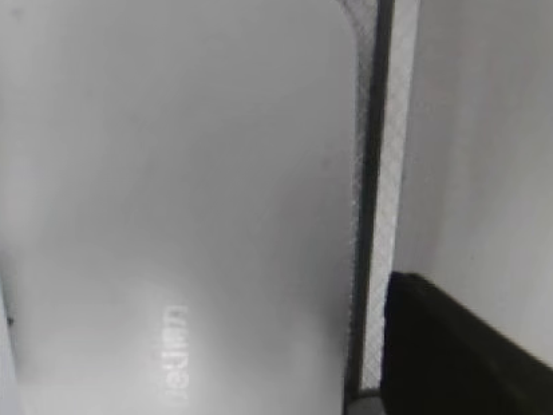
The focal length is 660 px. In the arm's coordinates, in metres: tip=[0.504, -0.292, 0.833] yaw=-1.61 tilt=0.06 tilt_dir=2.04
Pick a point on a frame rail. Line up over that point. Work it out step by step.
Frame rail: pixel (375, 86)
Going straight down, the gripper lands at: (185, 319)
Gap right in the picture ≈ 0.038 m
Gap up in the picture ≈ 0.036 m
Picture right, in the arm's axes = (cos(yaw), sin(yaw)) = (cos(-1.61), sin(-1.61)) = (-0.039, -0.999)
Picture up, in the arm's axes = (-sin(yaw), cos(yaw)) = (0.999, -0.039)
Move = gap right · picture right + gap up · picture up = 0.038 · (-0.039, -0.999) + 0.036 · (0.999, -0.039) = (0.034, -0.039) m
Target = tip + move = (0.504, -0.292) + (0.034, -0.039) = (0.538, -0.331) m
Length of the move = √(0.034² + (-0.039)²) = 0.052 m
Lined up to begin with (within 0.02 m)? 0.052 ≥ 0.02, so no
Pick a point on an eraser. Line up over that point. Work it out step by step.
Eraser: pixel (169, 246)
Going straight down, the gripper lands at: (185, 319)
Gap right in the picture ≈ -0.003 m
Gap up in the picture ≈ 0.015 m
Picture right, in the arm's axes = (cos(yaw), sin(yaw)) = (cos(-1.61), sin(-1.61)) = (-0.039, -0.999)
Picture up, in the arm's axes = (-sin(yaw), cos(yaw)) = (0.999, -0.039)
Move = gap right · picture right + gap up · picture up = -0.003 · (-0.039, -0.999) + 0.015 · (0.999, -0.039) = (0.015, 0.002) m
Target = tip + move = (0.504, -0.292) + (0.015, 0.002) = (0.519, -0.290) m
Length of the move = √(0.015² + 0.002²) = 0.015 m
Lined up to begin with (within 0.02 m)? 0.015 < 0.02, so yes
